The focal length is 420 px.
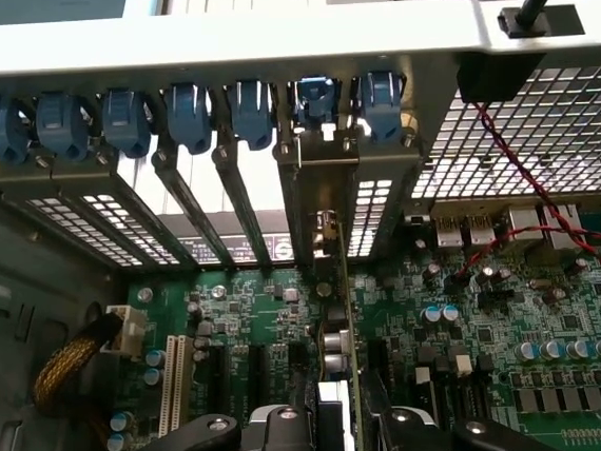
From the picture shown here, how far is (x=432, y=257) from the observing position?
231 mm

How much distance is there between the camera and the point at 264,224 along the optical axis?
24.8 cm

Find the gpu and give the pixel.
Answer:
(351, 314)

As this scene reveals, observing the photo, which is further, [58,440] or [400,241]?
[400,241]

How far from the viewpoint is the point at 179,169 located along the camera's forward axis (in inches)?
5.56

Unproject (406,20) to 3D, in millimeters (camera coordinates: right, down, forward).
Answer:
(26, -51, 101)

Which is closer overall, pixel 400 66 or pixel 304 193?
pixel 400 66

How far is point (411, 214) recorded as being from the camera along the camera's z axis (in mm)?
215

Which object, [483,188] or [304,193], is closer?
[304,193]

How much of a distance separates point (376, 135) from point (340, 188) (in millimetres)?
26

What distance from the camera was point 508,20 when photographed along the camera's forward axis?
0.329ft

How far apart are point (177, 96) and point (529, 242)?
18.4 cm

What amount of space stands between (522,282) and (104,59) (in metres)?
0.221

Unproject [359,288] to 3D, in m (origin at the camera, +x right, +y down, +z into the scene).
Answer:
(0.032, 0.034, 0.228)

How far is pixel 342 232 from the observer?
0.178 m

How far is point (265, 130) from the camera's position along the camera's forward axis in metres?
0.129

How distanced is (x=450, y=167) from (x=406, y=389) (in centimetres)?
11.1

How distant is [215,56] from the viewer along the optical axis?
10.0 centimetres
